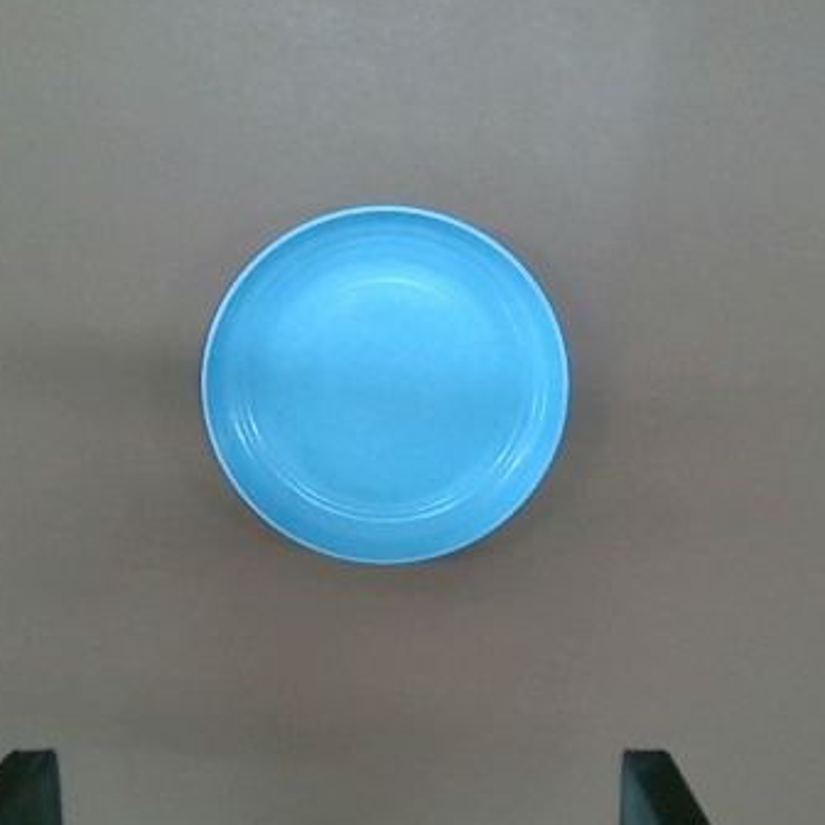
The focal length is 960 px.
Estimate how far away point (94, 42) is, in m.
0.492
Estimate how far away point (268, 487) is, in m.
0.531
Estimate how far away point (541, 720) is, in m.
0.590
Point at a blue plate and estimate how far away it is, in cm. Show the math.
Pixel: (386, 369)
Endpoints: (258, 257), (513, 512)
Size in pixels = sqrt((513 - 258)^2 + (512 - 257)^2) = 361 px
Actual size ≈ 19.7 cm
Depth = focal length * actual size / size in pixels = 960 * 19.7 / 361 = 52.4 cm
